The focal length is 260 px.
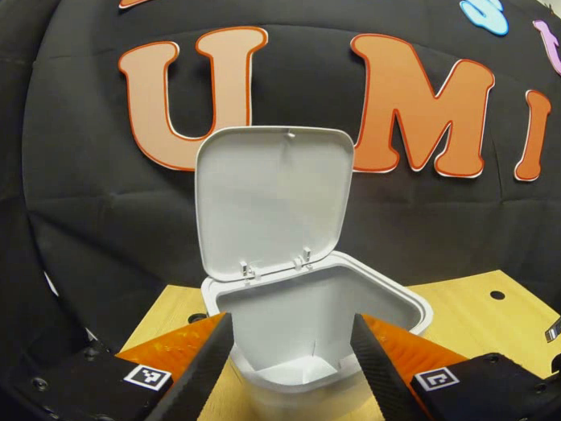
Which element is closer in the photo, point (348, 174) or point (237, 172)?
point (237, 172)

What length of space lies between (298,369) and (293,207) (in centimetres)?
37.8

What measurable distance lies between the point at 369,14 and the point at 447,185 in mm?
468

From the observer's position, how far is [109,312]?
59.9cm

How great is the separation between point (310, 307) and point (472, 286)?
1.989 ft

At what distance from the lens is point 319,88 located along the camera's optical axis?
0.416m

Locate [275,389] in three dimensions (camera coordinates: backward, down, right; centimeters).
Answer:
(-15.2, 15.5, -0.5)

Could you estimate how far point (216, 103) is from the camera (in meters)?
0.415

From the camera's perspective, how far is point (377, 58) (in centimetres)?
38.4

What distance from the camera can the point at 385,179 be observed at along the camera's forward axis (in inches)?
19.70

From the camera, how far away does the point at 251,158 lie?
0.262 m

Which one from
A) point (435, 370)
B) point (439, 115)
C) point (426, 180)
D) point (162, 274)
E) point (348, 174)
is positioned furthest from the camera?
point (162, 274)

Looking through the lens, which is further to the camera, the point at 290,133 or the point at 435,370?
the point at 290,133

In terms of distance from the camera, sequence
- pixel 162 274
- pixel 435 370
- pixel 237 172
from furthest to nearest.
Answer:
1. pixel 162 274
2. pixel 237 172
3. pixel 435 370

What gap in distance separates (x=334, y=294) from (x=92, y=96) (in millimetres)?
659

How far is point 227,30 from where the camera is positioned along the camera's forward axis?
1.146 feet

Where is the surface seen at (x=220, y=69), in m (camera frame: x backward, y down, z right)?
(-0.383, -0.280, -0.108)

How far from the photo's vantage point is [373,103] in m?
0.425

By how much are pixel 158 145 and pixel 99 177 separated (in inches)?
6.83

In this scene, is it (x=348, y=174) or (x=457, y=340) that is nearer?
(x=348, y=174)

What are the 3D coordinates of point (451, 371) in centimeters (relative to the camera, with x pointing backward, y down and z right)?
(-6.1, 6.9, 6.2)

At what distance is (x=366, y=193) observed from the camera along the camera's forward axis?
0.514 m

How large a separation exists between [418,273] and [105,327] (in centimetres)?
97.2
